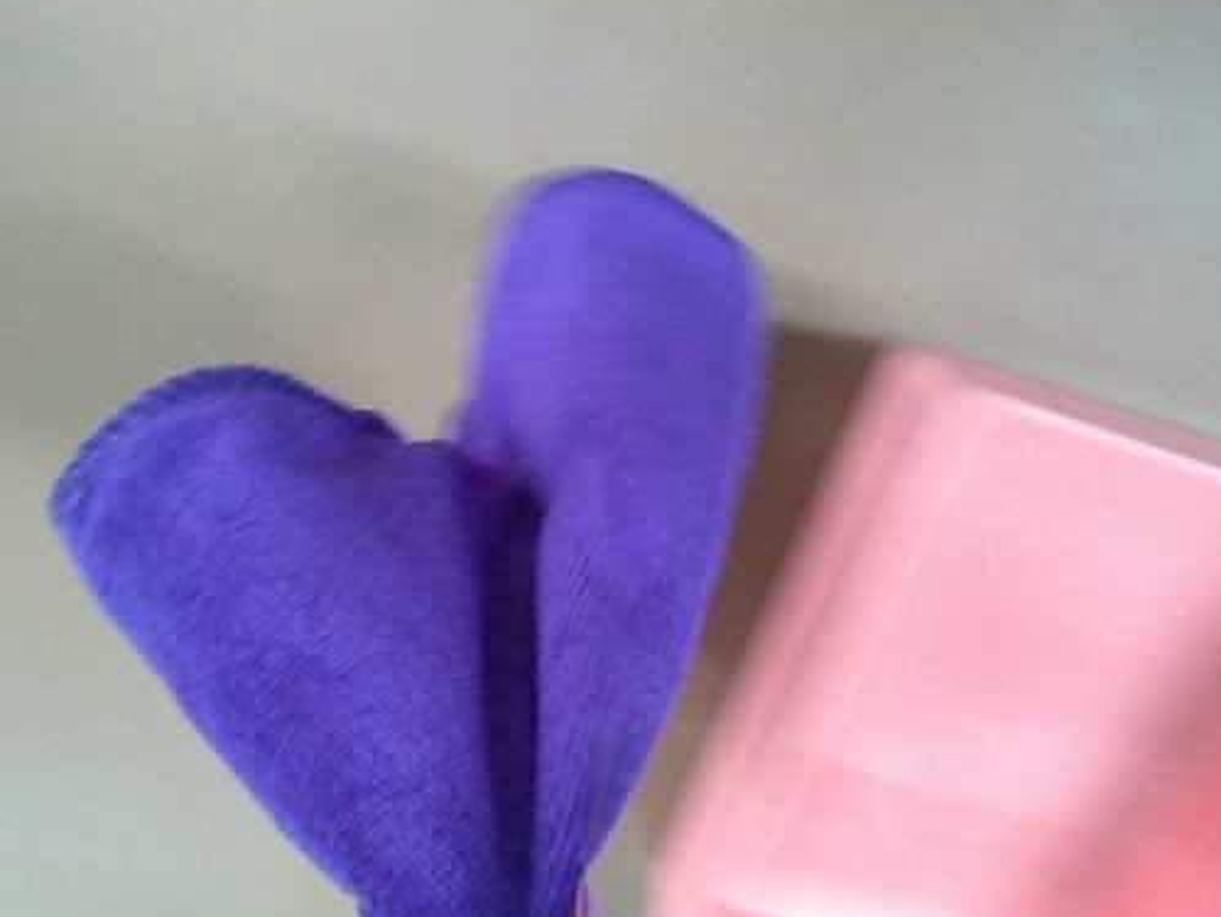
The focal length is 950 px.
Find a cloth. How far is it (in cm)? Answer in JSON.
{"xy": [427, 641], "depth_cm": 13.2}
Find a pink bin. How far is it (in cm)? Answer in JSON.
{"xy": [1026, 807], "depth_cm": 46.0}
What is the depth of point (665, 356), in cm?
14.7
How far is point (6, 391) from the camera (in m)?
0.384
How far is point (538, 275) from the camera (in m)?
0.154
